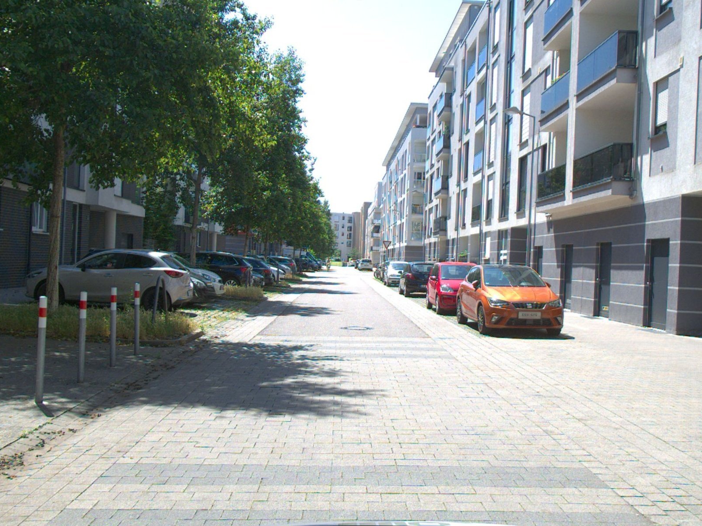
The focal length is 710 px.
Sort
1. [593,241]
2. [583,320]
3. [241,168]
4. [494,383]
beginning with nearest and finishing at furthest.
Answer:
[494,383]
[583,320]
[593,241]
[241,168]

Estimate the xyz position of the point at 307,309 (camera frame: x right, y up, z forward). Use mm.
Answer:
(-1364, -1381, 22224)

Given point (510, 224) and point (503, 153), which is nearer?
point (510, 224)

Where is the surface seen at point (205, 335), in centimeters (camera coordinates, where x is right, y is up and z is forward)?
(-284, -135, 1390)

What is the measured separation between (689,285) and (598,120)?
7.50m

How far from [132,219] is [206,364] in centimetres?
2783

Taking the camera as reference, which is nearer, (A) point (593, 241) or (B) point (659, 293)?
(B) point (659, 293)

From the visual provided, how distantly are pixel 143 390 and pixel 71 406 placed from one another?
3.81 feet

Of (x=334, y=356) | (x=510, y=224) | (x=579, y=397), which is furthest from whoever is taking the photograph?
(x=510, y=224)

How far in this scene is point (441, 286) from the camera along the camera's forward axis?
2082cm

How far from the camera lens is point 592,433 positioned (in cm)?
645

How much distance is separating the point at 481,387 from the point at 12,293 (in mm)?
17005

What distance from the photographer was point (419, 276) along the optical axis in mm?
29873

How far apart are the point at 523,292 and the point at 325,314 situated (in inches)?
265

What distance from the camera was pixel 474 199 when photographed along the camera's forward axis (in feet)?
136

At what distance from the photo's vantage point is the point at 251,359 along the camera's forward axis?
1079 cm

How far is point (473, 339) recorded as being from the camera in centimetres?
1411

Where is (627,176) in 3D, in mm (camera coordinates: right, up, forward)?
(7131, 2120, 18215)

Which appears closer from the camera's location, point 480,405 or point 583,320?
point 480,405

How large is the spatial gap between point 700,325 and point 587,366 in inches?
277

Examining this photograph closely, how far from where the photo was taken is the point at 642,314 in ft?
58.7

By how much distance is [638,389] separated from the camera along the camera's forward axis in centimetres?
876

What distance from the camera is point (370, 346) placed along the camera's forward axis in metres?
12.9
